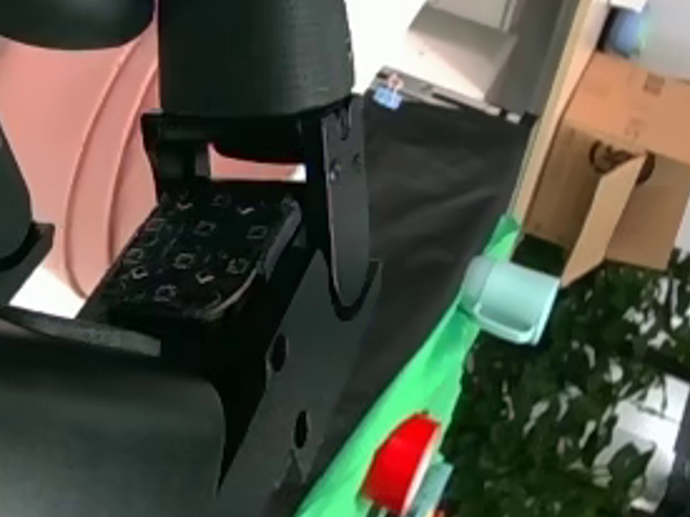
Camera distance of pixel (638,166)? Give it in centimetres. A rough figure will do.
~181 cm.
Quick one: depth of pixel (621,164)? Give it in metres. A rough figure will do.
~1.80 m.
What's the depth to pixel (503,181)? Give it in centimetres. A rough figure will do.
~107 cm.
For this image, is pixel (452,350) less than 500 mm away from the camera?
Nope.
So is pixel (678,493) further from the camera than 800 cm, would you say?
Nope.
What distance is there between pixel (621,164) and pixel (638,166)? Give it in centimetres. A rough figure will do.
~3 cm.
